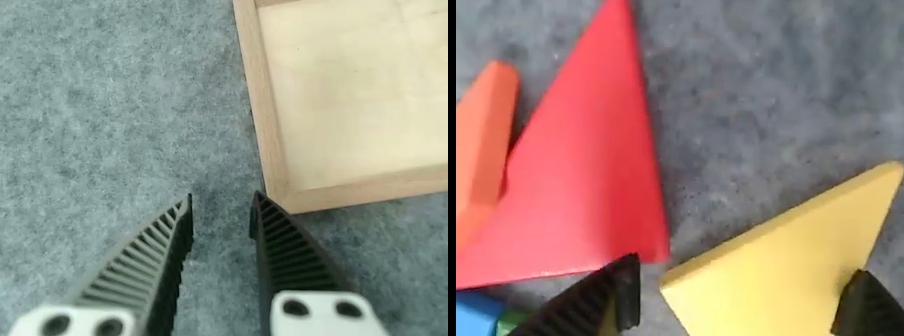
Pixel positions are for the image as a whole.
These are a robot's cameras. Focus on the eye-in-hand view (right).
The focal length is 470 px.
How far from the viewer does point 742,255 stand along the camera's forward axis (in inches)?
4.35

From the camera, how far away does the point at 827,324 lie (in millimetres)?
117

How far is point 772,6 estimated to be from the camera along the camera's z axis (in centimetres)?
10.9

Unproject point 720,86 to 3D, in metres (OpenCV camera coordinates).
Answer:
(0.010, -0.020, 0.115)

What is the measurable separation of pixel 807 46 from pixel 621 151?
0.050m

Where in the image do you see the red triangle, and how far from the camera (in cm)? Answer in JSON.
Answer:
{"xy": [579, 183], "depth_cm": 11.4}

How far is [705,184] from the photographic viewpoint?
12.2cm

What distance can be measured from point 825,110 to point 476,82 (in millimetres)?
84

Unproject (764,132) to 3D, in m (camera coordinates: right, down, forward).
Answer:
(0.021, -0.009, 0.117)

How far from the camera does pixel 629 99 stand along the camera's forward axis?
10.8 cm

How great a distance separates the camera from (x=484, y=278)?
12.2 cm

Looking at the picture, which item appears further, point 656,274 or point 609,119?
point 656,274

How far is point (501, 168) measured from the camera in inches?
4.33

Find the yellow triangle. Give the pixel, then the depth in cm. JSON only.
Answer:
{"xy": [785, 256], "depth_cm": 11.1}

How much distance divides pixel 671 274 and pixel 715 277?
0.038ft

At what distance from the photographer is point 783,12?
4.29 inches

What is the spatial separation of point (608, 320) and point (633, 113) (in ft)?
0.154
